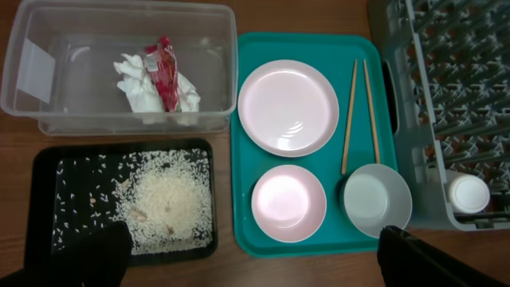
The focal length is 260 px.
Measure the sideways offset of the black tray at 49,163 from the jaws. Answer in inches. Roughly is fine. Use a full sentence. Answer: The TCP must translate sideways to align with the black tray at 49,163, by 13 inches left.
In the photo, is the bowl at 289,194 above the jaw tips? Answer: Yes.
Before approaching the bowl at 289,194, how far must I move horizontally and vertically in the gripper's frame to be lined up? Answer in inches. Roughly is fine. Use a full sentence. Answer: It's 2 inches right and 8 inches down in the gripper's frame.
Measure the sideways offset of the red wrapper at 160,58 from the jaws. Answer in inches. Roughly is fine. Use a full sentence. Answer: The TCP must translate sideways to align with the red wrapper at 160,58, by 6 inches left.
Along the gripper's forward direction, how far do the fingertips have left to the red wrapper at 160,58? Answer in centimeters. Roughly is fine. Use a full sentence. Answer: The red wrapper at 160,58 lies ahead of the gripper tips, along the gripper axis, by 39 centimeters.
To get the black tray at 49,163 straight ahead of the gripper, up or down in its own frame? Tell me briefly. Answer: It's down in the gripper's frame.
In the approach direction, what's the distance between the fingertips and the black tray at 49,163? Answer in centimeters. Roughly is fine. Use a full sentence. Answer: Ignoring sideways offset, the black tray at 49,163 is ahead of the fingertips along the gripper's axis by 28 centimeters.
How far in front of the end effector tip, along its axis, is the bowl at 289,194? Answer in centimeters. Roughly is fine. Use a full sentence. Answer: Along the tool axis, the bowl at 289,194 sits beyond the tool tip by 30 centimeters.
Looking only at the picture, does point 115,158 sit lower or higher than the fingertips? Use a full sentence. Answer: In the picture, point 115,158 appears higher than the fingertips.
